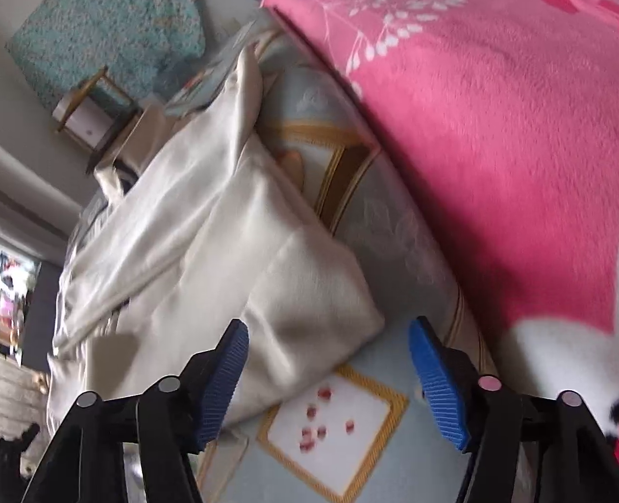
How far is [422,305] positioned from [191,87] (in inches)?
23.29

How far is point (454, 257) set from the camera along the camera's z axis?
0.146 meters

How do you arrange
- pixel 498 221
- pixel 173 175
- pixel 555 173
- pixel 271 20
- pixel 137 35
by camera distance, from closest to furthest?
1. pixel 555 173
2. pixel 498 221
3. pixel 173 175
4. pixel 271 20
5. pixel 137 35

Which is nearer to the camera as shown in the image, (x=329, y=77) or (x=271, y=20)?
(x=329, y=77)

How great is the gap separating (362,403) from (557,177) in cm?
13.7

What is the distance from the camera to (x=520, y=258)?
111 millimetres

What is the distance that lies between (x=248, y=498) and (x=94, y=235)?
1.536ft

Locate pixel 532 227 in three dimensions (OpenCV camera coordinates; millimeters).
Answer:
(99, -11, 107)

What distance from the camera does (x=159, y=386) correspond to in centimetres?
7.1

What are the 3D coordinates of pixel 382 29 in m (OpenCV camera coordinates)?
(0.062, -0.202, 0.212)

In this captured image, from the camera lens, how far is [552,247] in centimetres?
9.8

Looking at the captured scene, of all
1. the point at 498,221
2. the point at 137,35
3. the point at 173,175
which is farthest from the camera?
the point at 137,35

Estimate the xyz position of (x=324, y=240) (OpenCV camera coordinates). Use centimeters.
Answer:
(0.7, -0.5, 14.6)

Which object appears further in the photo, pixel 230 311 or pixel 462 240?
pixel 230 311

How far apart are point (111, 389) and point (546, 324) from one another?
30.1 centimetres

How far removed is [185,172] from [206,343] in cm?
16.9

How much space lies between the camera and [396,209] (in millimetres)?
157

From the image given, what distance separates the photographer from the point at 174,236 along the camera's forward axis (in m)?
0.235

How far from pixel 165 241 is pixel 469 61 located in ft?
0.891

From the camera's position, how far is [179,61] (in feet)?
4.828

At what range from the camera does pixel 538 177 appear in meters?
0.105

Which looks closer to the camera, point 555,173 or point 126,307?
point 555,173

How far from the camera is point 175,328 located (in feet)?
0.688
